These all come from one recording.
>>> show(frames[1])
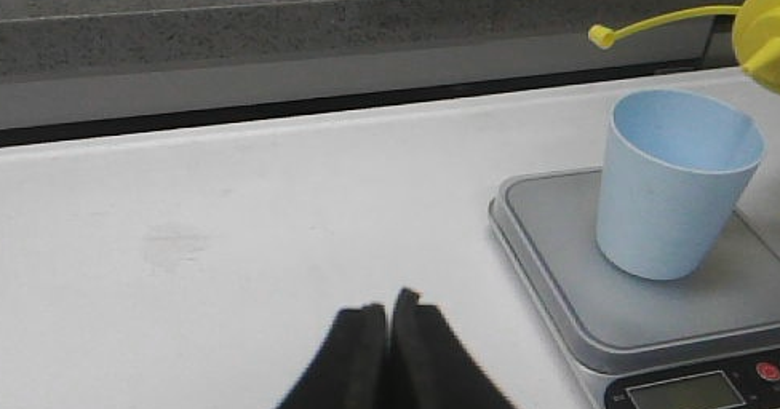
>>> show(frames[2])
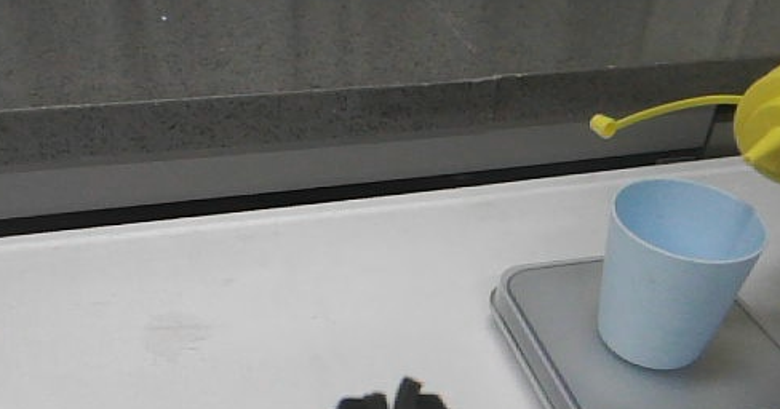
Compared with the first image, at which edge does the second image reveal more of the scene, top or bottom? top
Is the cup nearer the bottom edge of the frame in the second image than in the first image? yes
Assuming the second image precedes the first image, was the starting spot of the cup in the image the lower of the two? yes
